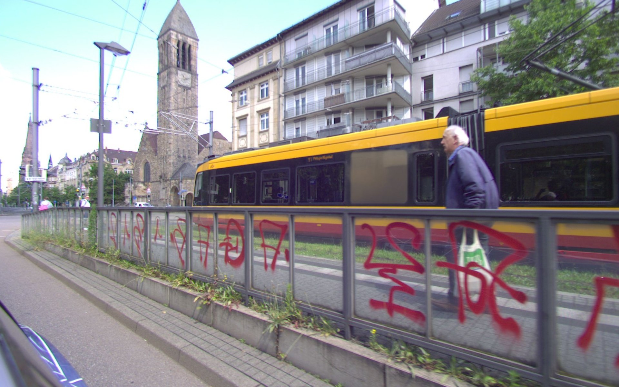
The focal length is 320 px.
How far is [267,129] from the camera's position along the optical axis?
1405 inches

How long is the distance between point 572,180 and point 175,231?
15.0m

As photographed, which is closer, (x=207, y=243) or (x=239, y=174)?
(x=207, y=243)

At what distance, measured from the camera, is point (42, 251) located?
8929mm

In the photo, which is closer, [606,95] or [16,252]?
[606,95]

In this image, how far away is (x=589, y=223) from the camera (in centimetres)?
152

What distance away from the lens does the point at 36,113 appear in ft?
52.2

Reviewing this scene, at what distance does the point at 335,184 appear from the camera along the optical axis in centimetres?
1216

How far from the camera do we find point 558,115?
6.15m

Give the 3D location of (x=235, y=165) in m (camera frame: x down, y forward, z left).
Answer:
(-1.05, 13.08, 2.80)

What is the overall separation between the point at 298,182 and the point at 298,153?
3.11 feet

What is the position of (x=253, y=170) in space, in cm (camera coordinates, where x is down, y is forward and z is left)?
(-83, 1251, 199)

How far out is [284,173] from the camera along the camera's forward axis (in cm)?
1235

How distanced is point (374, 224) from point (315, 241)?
2557 millimetres

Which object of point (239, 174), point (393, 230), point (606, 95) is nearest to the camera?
point (606, 95)

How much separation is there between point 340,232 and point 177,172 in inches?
2837

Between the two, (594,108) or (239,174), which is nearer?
(594,108)

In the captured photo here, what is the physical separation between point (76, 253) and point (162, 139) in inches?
3051

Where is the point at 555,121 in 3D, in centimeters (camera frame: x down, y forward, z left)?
(-133, 618, -482)

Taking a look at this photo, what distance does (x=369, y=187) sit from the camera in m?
8.87

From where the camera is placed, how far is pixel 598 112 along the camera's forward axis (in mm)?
5788

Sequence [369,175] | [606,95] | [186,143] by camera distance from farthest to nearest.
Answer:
[186,143] → [369,175] → [606,95]

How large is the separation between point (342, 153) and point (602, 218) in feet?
26.8
